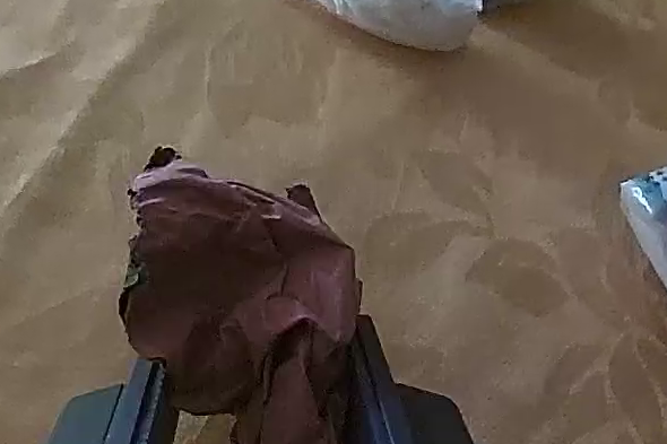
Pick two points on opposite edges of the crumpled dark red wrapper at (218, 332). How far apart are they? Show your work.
Physical size ≈ 3.6 cm
Edge pixels: (125, 335), (360, 328)
Size in the image = √((360 − 125)² + (335 − 328)²) = 235 px
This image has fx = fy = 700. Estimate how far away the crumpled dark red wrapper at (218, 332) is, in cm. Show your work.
Distance from the camera = focal length × physical size ÷ size in the image = 700 × 3.6 ÷ 235 = 10.7 cm
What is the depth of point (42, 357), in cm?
14.7
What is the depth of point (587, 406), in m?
0.146
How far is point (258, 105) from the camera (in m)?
0.201
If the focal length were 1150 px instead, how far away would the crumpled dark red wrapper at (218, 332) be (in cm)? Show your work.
Distance from the camera = focal length × physical size ÷ size in the image = 1150 × 3.6 ÷ 235 = 17.6 cm
